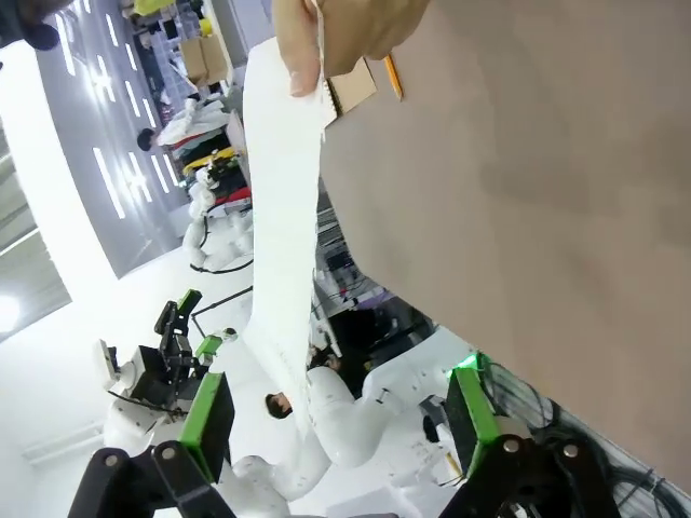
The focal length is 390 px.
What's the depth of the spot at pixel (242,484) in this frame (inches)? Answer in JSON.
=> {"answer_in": 32}
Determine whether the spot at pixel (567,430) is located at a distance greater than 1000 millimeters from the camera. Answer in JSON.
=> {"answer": false}
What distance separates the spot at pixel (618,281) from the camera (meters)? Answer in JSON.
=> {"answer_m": 0.23}
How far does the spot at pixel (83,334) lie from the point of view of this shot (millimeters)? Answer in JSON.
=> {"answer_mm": 3402}
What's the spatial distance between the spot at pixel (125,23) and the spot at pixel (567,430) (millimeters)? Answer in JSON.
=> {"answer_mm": 6617}
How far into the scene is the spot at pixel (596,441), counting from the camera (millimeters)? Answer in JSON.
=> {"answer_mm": 511}
